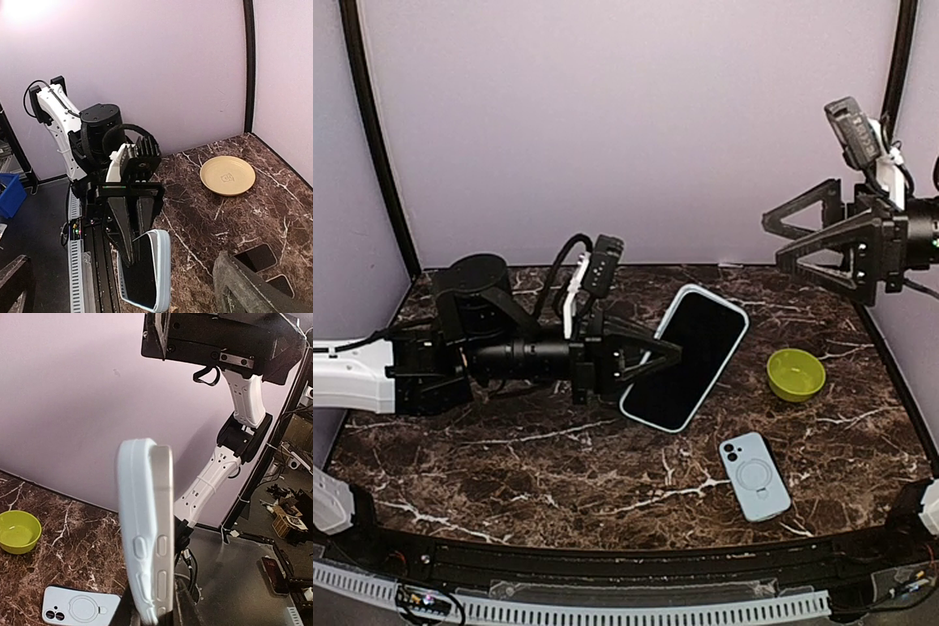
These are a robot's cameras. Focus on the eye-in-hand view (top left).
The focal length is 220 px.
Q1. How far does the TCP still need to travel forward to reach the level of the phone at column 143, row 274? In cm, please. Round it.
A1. 6 cm

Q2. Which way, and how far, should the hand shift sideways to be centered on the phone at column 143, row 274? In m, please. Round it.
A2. Right by 0.02 m

